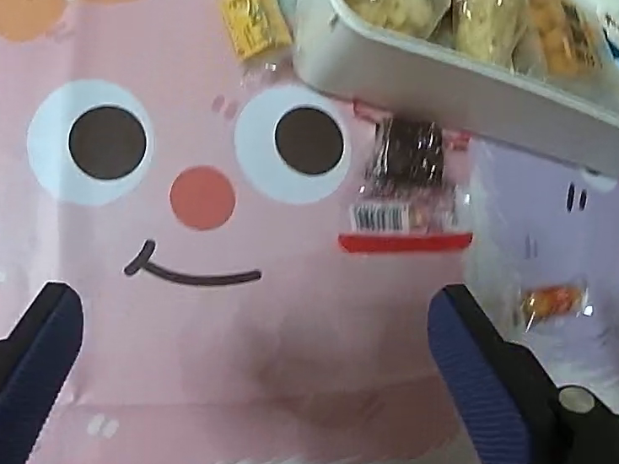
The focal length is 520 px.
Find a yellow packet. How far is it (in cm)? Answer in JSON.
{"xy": [250, 11], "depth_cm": 28.4}
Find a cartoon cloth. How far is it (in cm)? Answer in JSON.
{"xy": [254, 441], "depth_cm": 24.4}
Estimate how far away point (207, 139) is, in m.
0.28
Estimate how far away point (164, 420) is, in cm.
23.7
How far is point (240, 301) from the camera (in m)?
0.26
